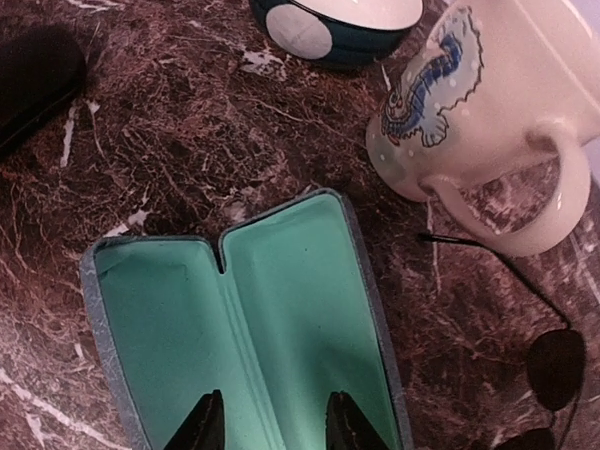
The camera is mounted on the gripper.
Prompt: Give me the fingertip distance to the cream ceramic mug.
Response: approximately 13.4 cm

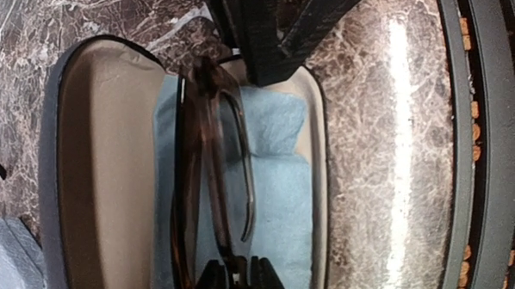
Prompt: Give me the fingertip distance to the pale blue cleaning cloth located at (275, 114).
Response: approximately 6.3 cm

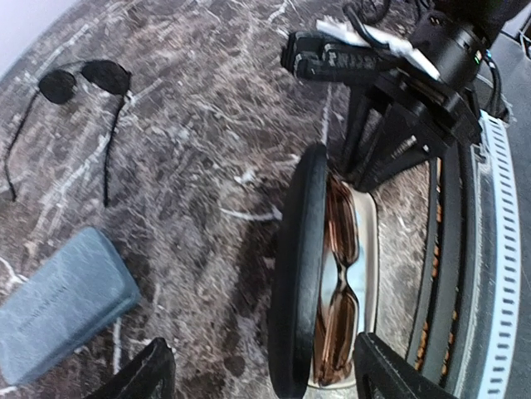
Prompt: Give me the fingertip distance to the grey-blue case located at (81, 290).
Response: approximately 15.7 cm

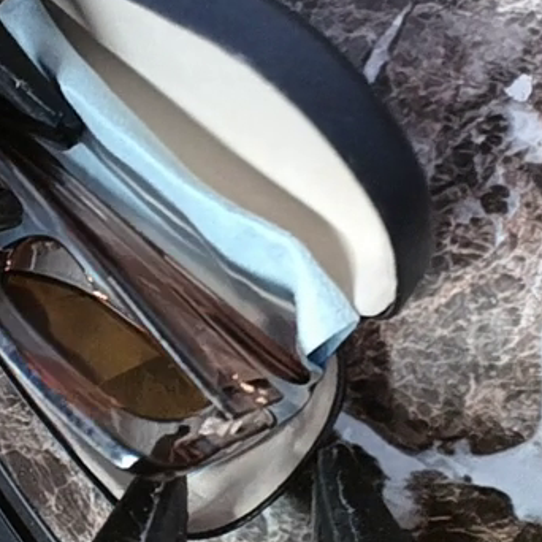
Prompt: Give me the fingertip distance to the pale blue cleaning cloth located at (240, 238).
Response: approximately 4.4 cm

